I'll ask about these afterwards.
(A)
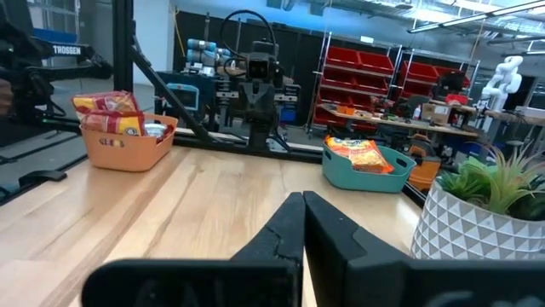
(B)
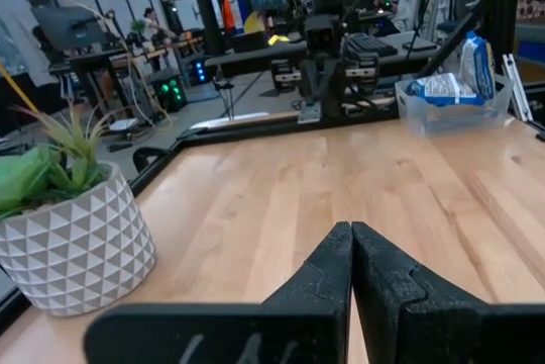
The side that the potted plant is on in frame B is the left.
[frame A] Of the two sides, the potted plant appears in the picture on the right.
